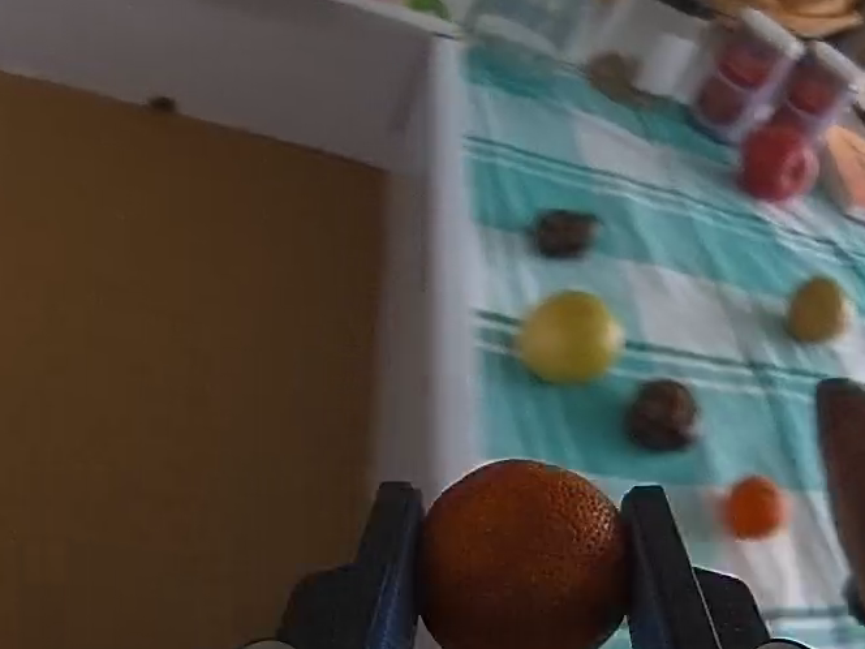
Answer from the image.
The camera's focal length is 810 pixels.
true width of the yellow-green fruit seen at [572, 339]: 5.1 cm.
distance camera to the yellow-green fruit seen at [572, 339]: 41.0 cm.
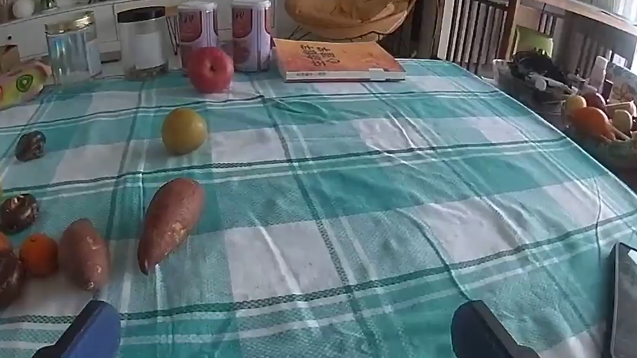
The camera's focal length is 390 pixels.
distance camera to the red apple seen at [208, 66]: 53.8 cm.
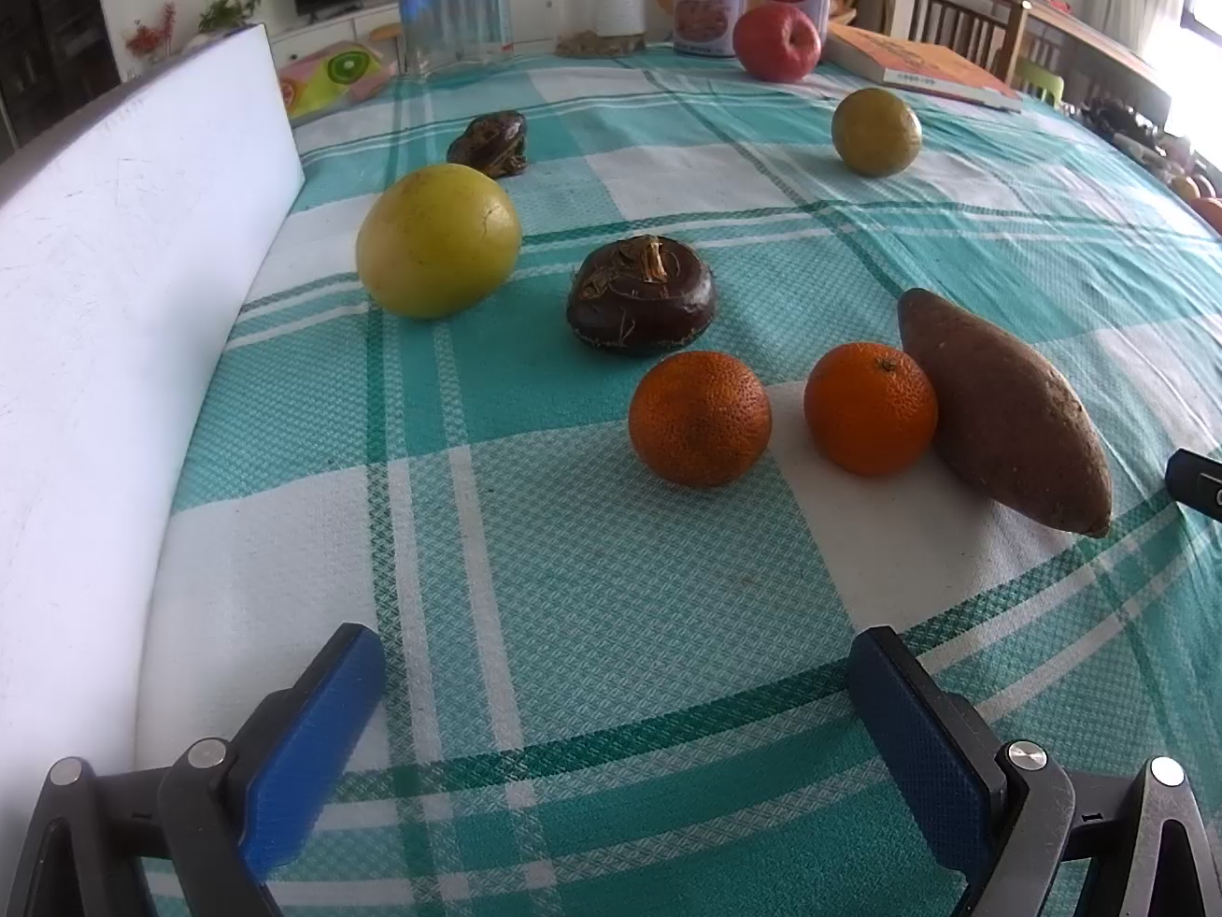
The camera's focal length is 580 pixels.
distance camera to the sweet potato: 11.7 cm.
